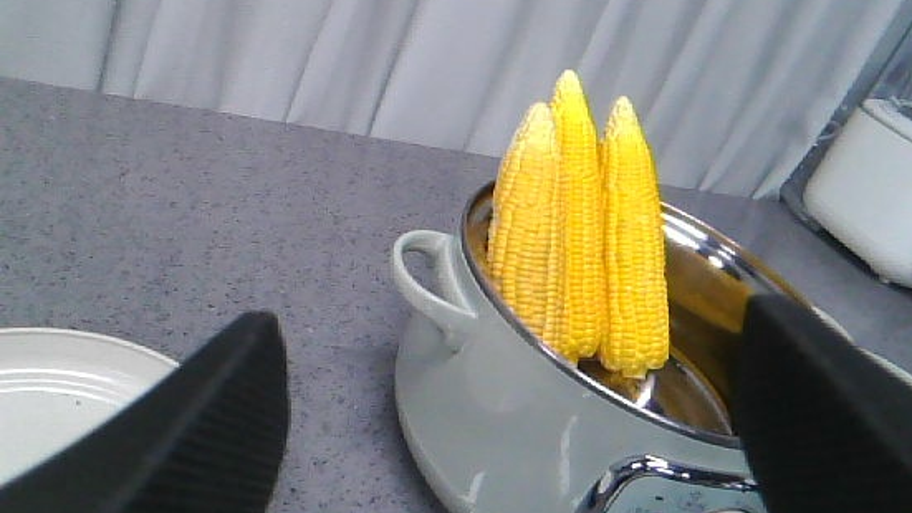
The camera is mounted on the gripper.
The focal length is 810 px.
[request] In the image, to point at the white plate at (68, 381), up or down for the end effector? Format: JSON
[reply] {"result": "down"}
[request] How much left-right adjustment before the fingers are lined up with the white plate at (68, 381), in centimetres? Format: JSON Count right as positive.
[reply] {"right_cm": -22.0}
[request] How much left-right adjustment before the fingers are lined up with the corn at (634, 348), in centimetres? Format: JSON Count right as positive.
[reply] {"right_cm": 8.0}
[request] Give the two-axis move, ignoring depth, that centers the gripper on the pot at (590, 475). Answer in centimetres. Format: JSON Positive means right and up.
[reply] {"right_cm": 3.9, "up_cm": -20.4}
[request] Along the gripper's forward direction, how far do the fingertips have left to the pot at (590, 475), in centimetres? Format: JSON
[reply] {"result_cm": 19.4}
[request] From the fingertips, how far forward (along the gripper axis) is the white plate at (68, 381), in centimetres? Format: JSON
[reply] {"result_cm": 24.7}
